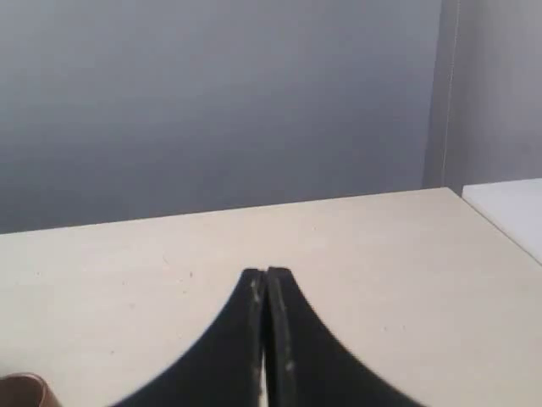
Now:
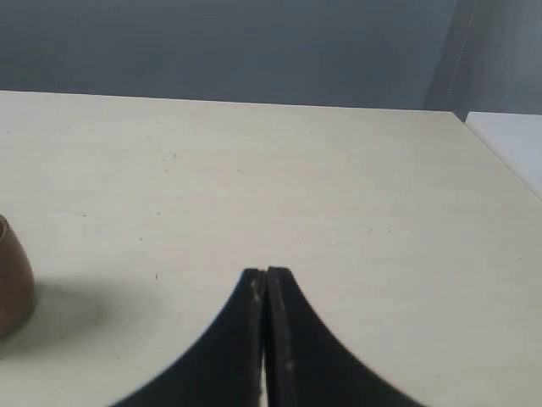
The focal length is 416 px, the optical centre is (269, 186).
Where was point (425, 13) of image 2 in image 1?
[406, 96]
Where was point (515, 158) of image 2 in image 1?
[515, 229]
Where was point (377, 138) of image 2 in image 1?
[379, 226]
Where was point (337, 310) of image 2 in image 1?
out of view
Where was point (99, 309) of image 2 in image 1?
out of view
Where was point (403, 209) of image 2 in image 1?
[414, 300]
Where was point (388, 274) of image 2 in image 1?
[407, 375]
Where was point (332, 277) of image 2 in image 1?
hidden
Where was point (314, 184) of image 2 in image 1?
[325, 284]
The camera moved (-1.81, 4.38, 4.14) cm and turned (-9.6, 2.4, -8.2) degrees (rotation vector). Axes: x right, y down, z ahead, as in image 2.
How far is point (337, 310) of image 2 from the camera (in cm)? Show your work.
In image 1: out of view, so can't triangulate
Depth by eye ~ 34.4 cm
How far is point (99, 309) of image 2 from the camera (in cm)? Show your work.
In image 1: out of view, so can't triangulate
Depth by eye ~ 32.8 cm
